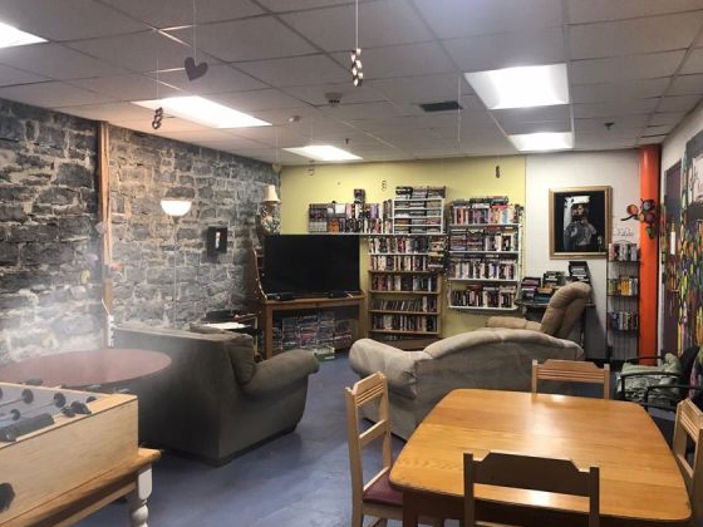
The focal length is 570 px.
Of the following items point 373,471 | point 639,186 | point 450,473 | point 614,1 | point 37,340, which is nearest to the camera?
point 450,473

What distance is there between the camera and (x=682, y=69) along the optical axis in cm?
352

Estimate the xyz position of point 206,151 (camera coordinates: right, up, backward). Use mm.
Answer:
(-1710, 1326, -6679)

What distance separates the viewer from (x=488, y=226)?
24.0ft

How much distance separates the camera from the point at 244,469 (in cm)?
364

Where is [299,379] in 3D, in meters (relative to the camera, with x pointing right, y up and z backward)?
(-0.38, -0.86, -4.19)

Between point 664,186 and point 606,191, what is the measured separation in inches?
31.5

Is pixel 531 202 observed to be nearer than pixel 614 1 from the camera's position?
No

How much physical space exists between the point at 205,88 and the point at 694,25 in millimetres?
3047

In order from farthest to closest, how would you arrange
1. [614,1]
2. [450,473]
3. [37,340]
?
[37,340] → [614,1] → [450,473]

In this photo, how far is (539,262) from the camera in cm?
714

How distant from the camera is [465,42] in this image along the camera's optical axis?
3063 millimetres

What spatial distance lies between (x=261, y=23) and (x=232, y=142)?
355cm

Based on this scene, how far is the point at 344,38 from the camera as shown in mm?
3020

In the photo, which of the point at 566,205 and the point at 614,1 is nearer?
the point at 614,1

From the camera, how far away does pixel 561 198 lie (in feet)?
23.0

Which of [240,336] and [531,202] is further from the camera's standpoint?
[531,202]

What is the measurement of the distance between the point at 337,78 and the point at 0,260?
9.45ft

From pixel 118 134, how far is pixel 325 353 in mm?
3489

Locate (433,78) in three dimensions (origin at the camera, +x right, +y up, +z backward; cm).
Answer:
(55, 124, -378)

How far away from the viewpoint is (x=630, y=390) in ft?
13.2

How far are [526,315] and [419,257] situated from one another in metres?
1.60

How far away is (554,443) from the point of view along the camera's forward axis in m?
2.09
